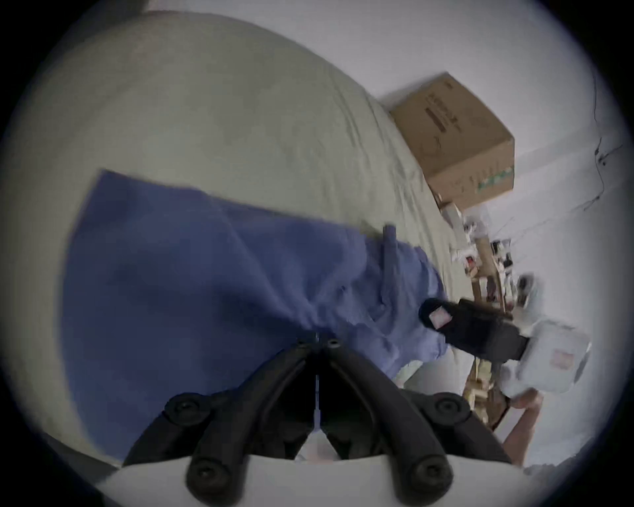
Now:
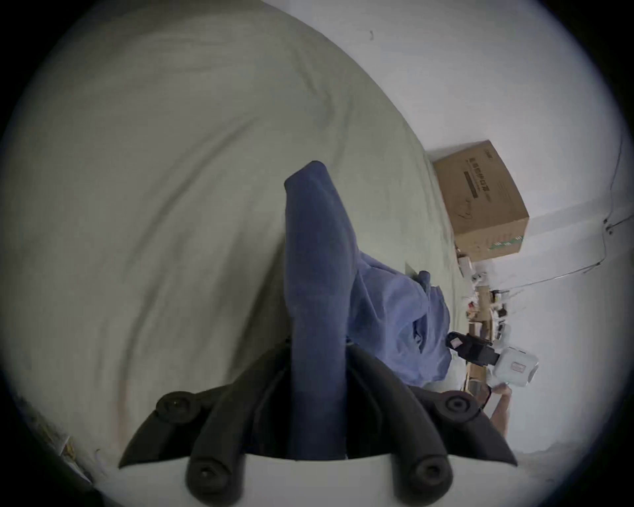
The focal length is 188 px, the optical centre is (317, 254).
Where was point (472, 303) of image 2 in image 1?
[470, 257]
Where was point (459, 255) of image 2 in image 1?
[441, 204]
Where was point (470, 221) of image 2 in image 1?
[442, 159]
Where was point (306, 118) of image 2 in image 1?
out of view
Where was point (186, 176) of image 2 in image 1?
out of view
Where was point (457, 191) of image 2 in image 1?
[420, 131]
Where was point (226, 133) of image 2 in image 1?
out of view
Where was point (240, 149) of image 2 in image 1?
out of view
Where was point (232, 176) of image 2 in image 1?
out of view
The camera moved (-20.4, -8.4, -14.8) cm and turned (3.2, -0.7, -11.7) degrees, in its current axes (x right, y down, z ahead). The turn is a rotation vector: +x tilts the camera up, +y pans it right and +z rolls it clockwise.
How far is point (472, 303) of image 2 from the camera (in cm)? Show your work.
Same point in image 1: (470, 257)
Lens distortion: too large to triangulate
Estimated depth: about 106.7 cm
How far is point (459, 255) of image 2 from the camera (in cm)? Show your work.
Same point in image 1: (441, 204)
Lens distortion: too large to triangulate
Estimated depth: about 104.7 cm
